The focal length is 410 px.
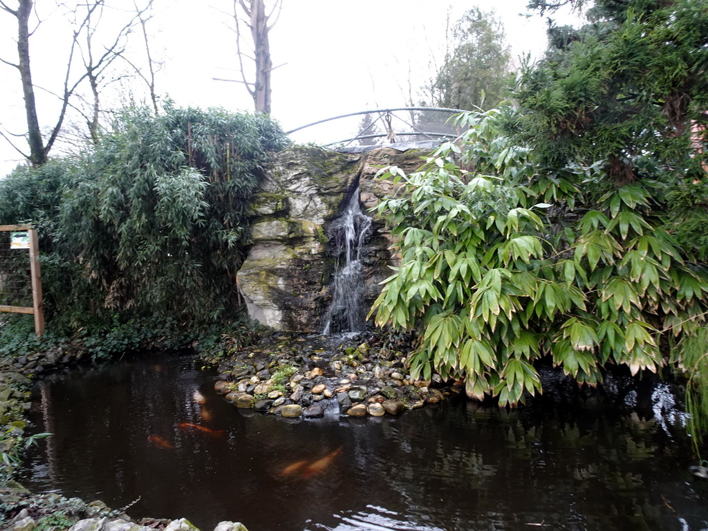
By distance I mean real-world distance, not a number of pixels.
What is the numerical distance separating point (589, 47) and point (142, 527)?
183 inches

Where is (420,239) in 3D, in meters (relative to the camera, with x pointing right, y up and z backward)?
(0.69, 0.27, -4.27)

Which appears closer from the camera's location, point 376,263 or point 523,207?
point 523,207

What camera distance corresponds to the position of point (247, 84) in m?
12.0

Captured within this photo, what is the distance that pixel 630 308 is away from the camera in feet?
11.4

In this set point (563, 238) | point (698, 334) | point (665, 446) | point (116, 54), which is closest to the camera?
point (698, 334)

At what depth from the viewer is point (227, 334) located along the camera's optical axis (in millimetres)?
6672

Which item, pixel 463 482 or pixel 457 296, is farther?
pixel 457 296

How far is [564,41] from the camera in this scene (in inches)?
218

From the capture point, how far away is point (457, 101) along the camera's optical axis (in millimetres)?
11703

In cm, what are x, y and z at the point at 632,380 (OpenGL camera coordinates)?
(320, -132, -472)

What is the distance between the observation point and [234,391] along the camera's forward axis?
201 inches

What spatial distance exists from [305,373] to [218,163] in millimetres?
3768

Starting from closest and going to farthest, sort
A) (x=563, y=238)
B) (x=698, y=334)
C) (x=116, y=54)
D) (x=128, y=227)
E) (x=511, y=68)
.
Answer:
(x=698, y=334) < (x=563, y=238) < (x=128, y=227) < (x=116, y=54) < (x=511, y=68)

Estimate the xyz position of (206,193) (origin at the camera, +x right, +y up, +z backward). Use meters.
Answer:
(-2.41, 1.17, -6.69)

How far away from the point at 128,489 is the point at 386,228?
186 inches

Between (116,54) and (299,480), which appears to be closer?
(299,480)

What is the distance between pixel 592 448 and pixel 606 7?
4.17m

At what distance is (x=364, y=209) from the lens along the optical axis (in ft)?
23.3

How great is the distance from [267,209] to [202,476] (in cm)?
446

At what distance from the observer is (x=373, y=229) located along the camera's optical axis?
6.94 meters

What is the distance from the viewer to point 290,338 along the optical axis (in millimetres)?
6531

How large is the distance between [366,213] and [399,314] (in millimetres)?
3193
